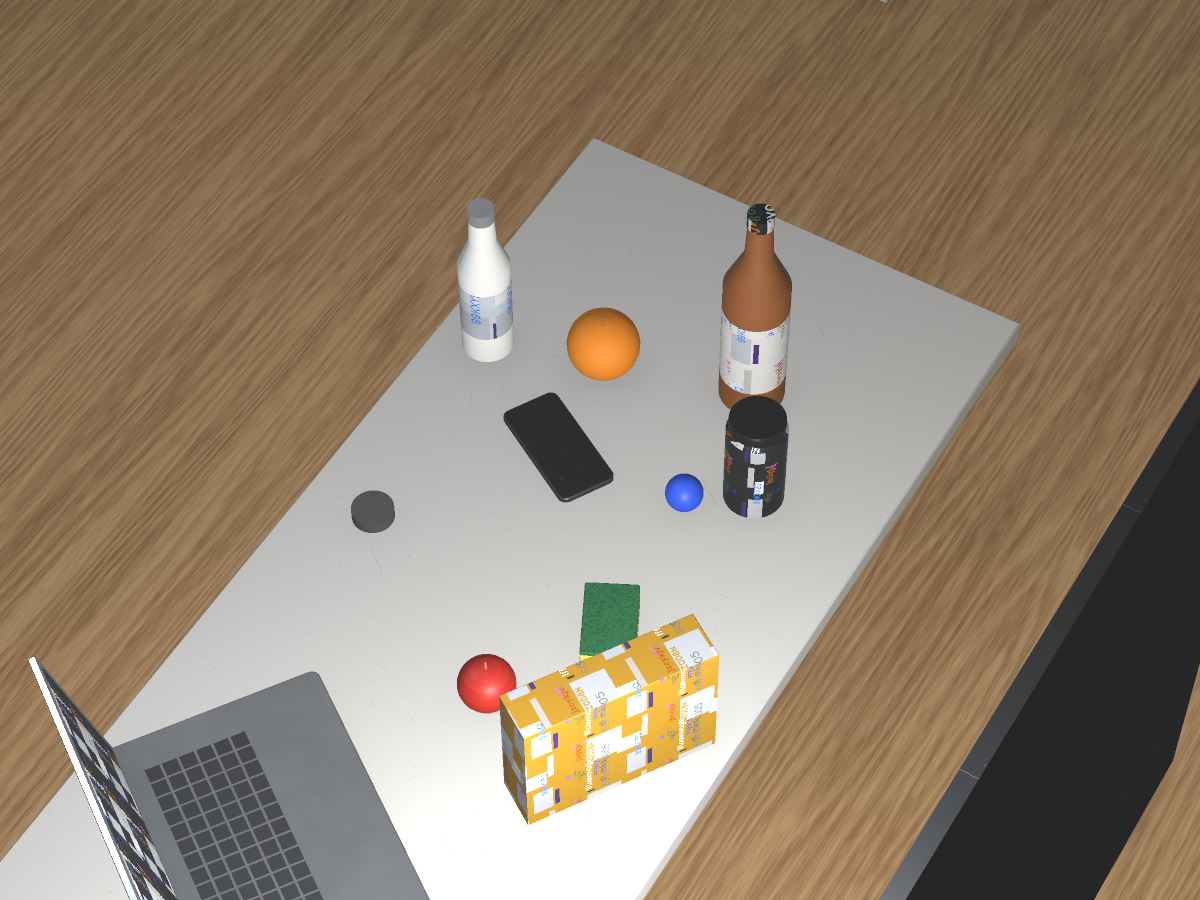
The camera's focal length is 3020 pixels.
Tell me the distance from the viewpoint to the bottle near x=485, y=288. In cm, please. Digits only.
338

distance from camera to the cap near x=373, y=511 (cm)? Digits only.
334

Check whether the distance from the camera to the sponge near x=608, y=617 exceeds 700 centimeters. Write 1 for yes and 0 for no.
0

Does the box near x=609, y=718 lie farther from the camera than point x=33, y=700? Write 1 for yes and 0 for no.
0

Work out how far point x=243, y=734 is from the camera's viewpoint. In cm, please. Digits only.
316

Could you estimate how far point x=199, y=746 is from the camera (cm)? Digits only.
316

